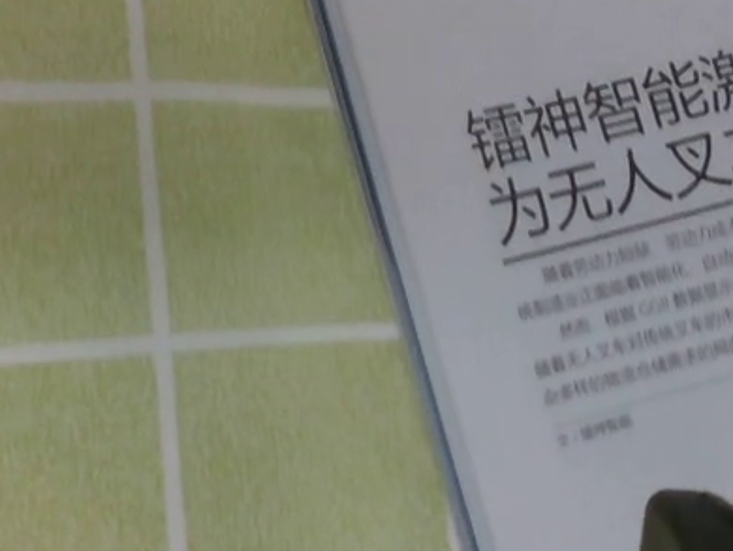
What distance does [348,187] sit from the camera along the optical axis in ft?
0.710

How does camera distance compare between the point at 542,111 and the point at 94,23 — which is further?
the point at 542,111

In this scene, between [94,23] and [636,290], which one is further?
[636,290]

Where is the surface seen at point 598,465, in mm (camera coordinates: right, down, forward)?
(45, 37, 224)

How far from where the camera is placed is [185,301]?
199mm

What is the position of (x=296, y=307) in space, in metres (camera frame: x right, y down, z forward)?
(-0.013, 0.006, 0.207)

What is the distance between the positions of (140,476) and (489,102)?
103 millimetres

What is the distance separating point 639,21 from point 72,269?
5.35 inches

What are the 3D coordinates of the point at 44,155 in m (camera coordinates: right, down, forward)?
(-0.056, -0.021, 0.195)

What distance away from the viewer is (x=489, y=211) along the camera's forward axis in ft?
0.745

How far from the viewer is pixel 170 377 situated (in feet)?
0.639

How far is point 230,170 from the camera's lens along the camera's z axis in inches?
8.17

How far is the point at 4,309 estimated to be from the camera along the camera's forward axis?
0.186 m

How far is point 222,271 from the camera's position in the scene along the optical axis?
0.203m

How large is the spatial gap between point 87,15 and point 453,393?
97mm

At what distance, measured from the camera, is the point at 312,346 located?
0.206 meters

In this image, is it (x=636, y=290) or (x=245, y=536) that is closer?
(x=245, y=536)

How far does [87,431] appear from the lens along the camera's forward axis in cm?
18.7

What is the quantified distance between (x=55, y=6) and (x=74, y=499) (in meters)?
0.087

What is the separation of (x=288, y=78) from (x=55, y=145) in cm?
4.7

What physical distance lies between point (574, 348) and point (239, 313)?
0.069m
